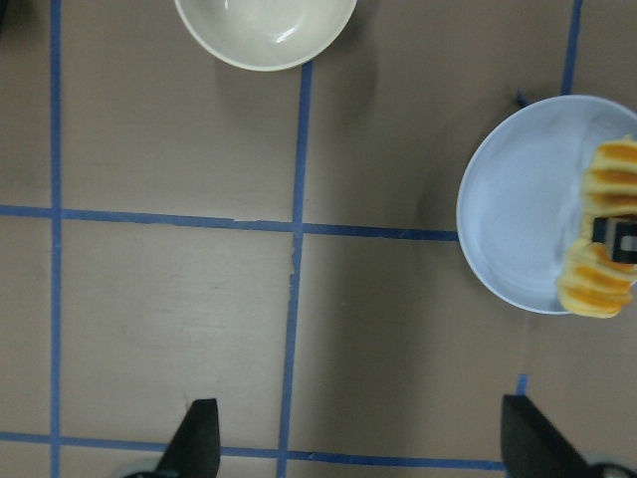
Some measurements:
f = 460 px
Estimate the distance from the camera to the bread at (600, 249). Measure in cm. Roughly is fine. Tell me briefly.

Looks like 40 cm.

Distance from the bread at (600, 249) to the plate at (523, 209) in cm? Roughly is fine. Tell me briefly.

Straight line: 8 cm.

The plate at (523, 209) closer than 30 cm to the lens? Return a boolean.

false

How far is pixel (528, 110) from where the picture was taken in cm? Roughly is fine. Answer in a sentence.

I'd say 41 cm.

